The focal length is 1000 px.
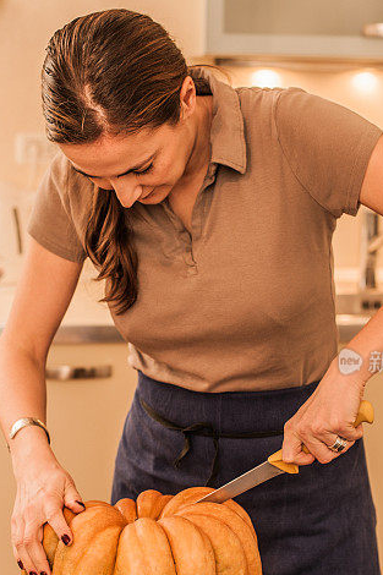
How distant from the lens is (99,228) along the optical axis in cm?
129

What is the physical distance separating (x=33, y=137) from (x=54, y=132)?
1.57 m

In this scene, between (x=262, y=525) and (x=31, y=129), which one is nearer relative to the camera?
(x=262, y=525)

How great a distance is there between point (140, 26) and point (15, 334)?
17.6 inches

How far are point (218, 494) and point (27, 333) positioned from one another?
42 centimetres

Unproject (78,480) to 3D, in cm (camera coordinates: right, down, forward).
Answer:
(-25, 44, 224)

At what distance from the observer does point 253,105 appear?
1.28m

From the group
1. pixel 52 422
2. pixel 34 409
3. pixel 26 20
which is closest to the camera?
pixel 34 409

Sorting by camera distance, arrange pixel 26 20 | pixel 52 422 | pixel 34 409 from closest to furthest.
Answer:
pixel 34 409 → pixel 52 422 → pixel 26 20

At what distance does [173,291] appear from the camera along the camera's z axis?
1297mm

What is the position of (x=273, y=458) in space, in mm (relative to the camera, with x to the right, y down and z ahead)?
(89, 185, 1070)

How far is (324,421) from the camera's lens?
1056 mm

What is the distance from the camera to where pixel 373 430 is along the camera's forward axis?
87.7 inches

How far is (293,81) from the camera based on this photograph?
2.68 m

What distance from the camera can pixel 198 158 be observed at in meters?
1.27

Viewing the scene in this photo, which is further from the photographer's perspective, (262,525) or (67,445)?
(67,445)

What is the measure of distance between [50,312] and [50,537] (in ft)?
1.50

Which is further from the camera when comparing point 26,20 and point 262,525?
point 26,20

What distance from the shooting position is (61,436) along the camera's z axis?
2.21 metres

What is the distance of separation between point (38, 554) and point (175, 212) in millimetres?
517

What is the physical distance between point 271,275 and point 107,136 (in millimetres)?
313

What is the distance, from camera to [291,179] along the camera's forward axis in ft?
4.13

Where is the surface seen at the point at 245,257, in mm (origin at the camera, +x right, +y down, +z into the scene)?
(68, -38, 1265)
